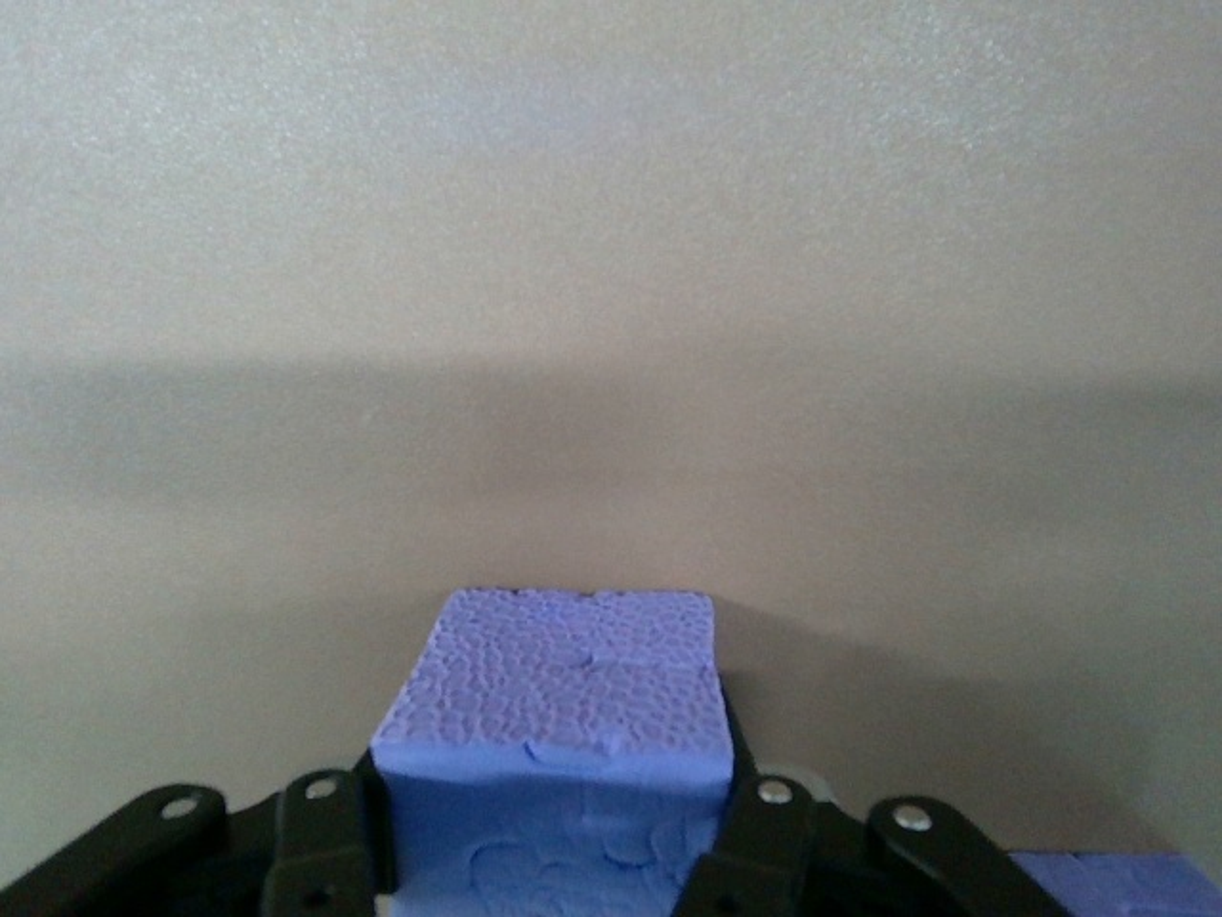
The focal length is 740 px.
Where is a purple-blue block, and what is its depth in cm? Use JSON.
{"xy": [554, 755], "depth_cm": 10.9}
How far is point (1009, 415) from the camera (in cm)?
15.0
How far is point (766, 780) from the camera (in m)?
0.12
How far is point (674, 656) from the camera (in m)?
0.13
